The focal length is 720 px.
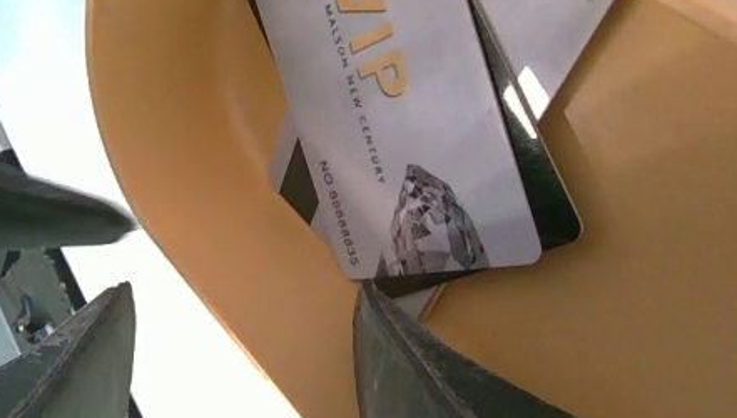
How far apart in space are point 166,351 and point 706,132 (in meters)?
0.222

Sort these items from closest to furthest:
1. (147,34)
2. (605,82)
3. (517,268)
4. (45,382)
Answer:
(45,382) → (605,82) → (517,268) → (147,34)

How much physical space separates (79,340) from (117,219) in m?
0.069

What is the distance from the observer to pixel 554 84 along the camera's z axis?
12.3 centimetres

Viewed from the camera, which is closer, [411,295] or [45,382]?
[45,382]

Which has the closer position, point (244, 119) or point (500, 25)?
point (500, 25)

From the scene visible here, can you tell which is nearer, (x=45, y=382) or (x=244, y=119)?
(x=45, y=382)

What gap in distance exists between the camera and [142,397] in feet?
1.025

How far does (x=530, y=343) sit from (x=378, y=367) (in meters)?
0.035

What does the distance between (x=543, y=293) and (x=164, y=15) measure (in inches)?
4.03

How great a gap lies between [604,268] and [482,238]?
0.071ft

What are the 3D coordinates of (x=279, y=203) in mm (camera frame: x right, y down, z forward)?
(-23, -1, 180)

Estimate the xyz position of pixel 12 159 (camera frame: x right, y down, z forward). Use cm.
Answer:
(-18.4, -2.6, 34.9)

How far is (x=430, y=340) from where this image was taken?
114 millimetres

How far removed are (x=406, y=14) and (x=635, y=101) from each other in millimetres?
43

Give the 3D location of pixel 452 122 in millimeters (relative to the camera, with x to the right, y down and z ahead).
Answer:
(15, -16, 137)

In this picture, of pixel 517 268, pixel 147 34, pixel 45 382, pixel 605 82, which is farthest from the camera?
pixel 147 34

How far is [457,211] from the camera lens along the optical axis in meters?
0.142

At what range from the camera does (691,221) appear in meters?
0.118

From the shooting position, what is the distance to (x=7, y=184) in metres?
0.157

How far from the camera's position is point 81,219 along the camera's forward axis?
164mm

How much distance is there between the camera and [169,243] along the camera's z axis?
164mm

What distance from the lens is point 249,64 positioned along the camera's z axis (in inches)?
6.95
